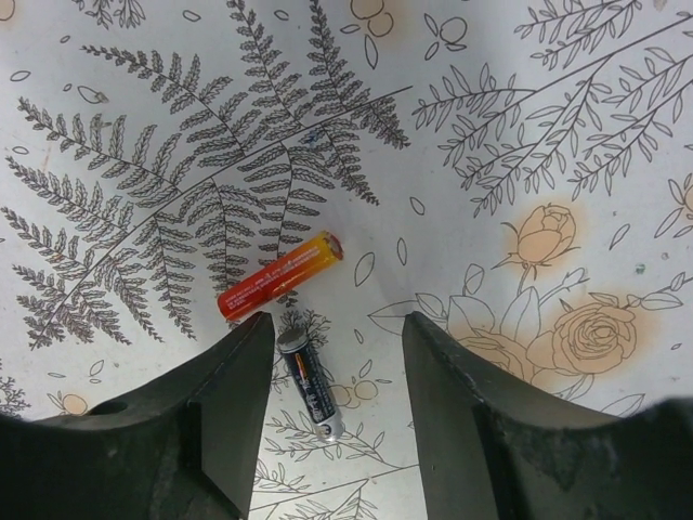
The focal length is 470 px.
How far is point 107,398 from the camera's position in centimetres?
17.8

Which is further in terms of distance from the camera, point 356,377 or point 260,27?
point 356,377

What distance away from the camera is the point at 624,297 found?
14.6 cm

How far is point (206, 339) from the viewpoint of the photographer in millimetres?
165

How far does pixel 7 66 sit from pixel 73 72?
2.1 centimetres

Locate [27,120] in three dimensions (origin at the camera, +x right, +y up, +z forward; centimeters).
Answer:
(-10.0, 4.4, 14.5)

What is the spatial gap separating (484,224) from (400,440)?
0.085 m

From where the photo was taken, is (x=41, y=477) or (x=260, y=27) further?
(x=260, y=27)

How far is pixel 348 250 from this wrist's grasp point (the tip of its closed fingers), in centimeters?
2.3

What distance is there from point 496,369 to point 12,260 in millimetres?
164

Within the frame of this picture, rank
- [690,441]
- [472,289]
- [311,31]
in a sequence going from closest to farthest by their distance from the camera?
1. [690,441]
2. [311,31]
3. [472,289]

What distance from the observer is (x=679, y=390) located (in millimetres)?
155

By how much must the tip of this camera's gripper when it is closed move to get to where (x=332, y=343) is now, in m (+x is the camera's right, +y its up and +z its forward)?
(-0.002, -0.009, 0.012)

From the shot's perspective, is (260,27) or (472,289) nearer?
(260,27)

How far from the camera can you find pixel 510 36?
125 mm

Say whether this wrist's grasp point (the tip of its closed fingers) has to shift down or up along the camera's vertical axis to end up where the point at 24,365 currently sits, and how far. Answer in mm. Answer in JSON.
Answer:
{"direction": "down", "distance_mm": 21}

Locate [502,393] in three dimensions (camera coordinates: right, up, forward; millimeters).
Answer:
(27, -23, 81)

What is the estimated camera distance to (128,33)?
13.3 centimetres

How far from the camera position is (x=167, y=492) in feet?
0.201

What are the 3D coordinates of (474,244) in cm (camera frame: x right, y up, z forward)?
(3.9, 0.5, 14.5)

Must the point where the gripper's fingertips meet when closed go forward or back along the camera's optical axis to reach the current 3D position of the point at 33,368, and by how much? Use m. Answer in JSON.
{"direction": "forward", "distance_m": 0.027}

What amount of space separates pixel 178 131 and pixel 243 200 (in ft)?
0.093

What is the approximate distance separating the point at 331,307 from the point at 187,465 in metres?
0.091

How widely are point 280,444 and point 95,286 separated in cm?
8.9

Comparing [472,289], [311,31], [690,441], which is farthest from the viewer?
[472,289]

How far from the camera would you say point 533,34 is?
125mm

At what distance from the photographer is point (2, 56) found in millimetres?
139
